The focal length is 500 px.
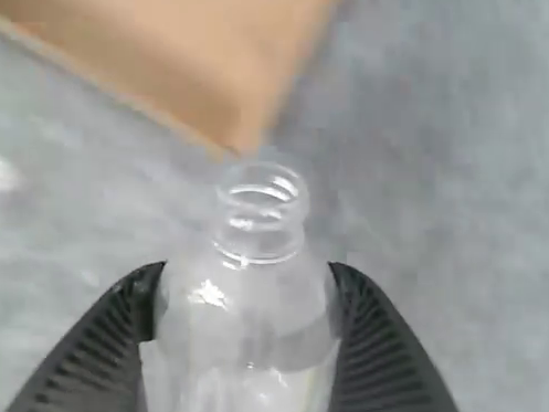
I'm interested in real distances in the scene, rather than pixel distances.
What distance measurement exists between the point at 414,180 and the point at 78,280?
0.170m

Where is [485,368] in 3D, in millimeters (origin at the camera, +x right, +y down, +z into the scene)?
(112, 86, 269)

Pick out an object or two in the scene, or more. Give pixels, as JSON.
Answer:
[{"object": "clear bottle", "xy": [259, 223]}]

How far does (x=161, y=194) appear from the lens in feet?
0.770

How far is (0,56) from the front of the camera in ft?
0.721

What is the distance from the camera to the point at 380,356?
102mm

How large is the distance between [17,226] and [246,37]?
0.138 m

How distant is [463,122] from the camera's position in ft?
0.839

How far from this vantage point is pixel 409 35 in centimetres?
24.7

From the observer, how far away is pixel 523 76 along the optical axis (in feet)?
0.852

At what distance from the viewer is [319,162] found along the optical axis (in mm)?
245

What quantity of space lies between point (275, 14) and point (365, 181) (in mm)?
92

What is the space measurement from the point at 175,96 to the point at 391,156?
0.110 m

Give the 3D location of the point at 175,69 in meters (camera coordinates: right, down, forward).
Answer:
(-0.047, -0.065, 0.234)

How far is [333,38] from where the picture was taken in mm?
243
